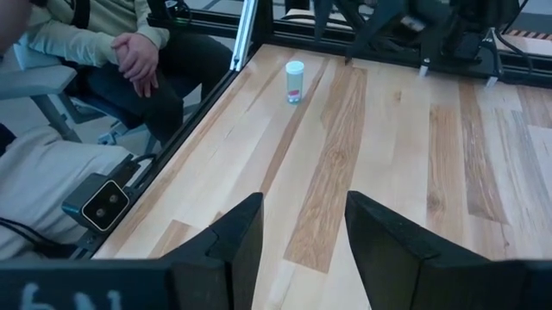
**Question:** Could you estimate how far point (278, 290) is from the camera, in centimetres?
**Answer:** The camera is 26.2 centimeters from point (278, 290).

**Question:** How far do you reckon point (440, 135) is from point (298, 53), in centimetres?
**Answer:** About 29.8 centimeters, straight-line.

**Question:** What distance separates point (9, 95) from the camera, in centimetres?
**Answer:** The camera is 59.3 centimeters from point (9, 95).

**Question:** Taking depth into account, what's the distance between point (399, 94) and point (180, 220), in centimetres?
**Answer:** Straight line: 37.7 centimeters.

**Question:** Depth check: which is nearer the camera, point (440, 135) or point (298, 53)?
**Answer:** I'd say point (440, 135).

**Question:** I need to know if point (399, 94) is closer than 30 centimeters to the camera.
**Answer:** no

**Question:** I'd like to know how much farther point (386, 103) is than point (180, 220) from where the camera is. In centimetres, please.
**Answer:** 12.5 centimeters farther.

